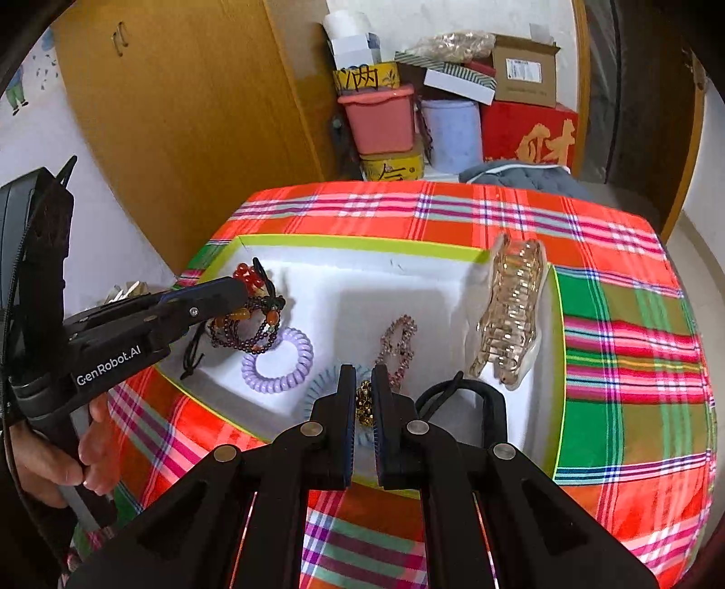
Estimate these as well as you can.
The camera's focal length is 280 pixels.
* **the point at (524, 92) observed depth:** 579 millimeters
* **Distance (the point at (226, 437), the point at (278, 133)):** 630 millimeters
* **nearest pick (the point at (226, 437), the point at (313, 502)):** the point at (313, 502)
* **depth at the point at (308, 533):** 112 millimeters
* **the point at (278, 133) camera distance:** 542 millimeters
